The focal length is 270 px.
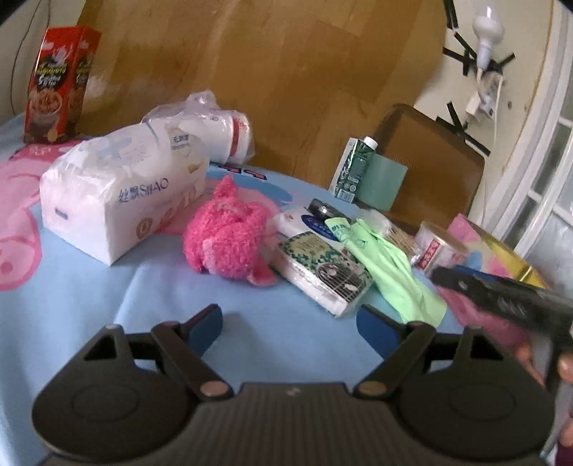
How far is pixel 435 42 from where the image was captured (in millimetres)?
365

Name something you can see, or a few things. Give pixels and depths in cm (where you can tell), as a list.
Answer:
- red snack box (57,82)
- small patterned tissue pack (322,272): 19.2 cm
- light green cloth (390,265): 24.6 cm
- big white tissue pack (118,190): 12.8 cm
- fuzzy pink plush (227,240): 15.6 cm
- blue cloth-covered table (107,287): 13.0 cm

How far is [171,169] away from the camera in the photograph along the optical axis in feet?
0.587

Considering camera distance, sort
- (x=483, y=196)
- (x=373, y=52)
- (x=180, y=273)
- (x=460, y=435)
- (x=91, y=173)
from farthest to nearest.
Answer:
(x=483, y=196), (x=373, y=52), (x=180, y=273), (x=91, y=173), (x=460, y=435)

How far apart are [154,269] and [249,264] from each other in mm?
65

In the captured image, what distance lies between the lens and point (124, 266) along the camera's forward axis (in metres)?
0.148

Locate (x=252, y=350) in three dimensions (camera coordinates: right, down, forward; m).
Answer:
(-0.023, 0.059, 0.139)

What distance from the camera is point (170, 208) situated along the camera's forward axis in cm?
19.1

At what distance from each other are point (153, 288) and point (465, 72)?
2.273 ft

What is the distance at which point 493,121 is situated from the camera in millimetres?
499

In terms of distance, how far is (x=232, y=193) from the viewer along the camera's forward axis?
7.45 inches

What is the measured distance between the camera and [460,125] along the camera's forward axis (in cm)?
49.2

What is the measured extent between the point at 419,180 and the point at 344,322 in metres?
0.466

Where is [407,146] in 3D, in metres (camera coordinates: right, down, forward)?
(0.234, -0.203, 0.490)

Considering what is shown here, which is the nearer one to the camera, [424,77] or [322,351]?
[322,351]

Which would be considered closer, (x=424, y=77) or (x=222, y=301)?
(x=222, y=301)

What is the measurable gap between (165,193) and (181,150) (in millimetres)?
51

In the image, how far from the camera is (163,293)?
14.6cm
